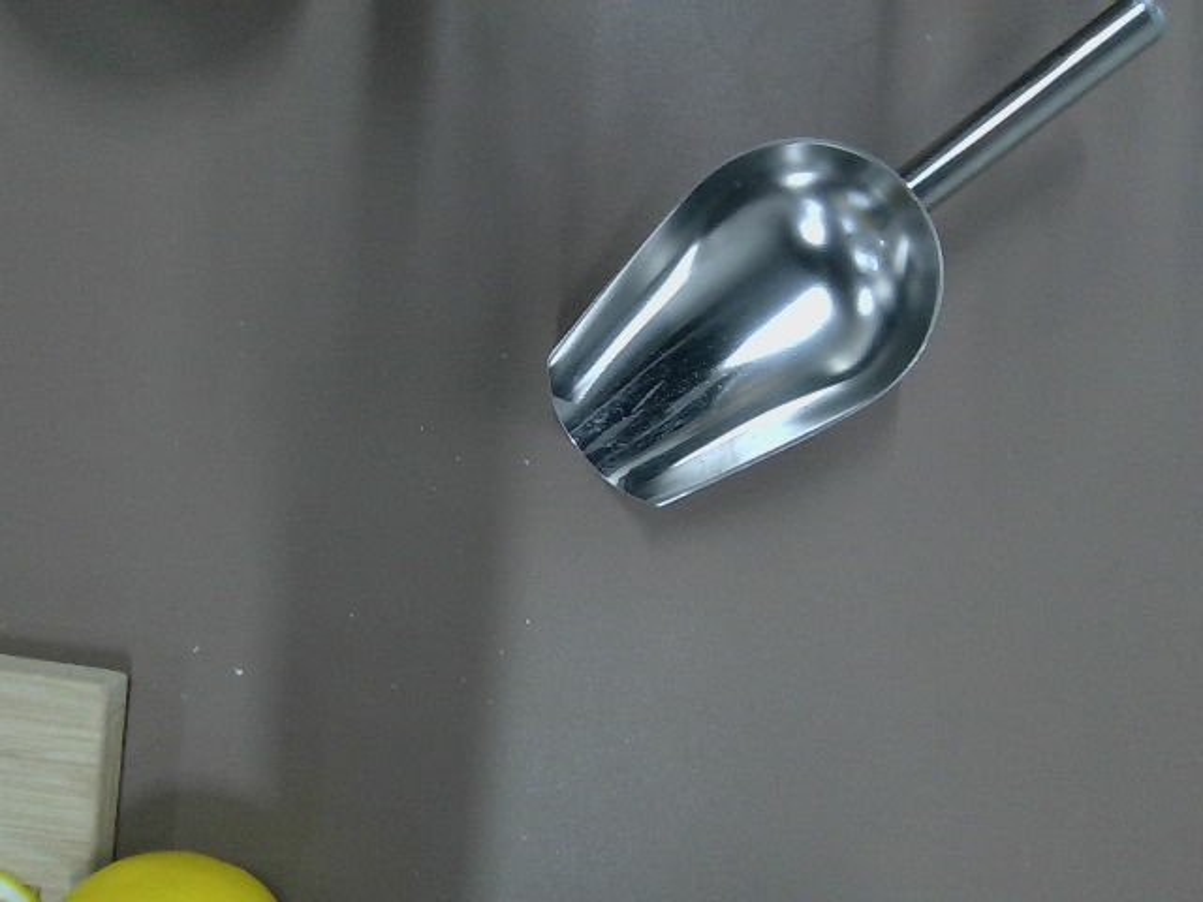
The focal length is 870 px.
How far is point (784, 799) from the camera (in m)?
0.34
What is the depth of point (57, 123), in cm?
34.7
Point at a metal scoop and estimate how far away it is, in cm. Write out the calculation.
Pixel: (752, 320)
Edges: (779, 141), (940, 301)
Apparent span = √((940 − 779)² + (301 − 141)²) = 227 px
Actual span ≈ 7.9 cm
Depth = focal length × actual span ÷ apparent span = 870 × 7.9 ÷ 227 = 30.3 cm
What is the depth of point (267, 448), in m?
0.35
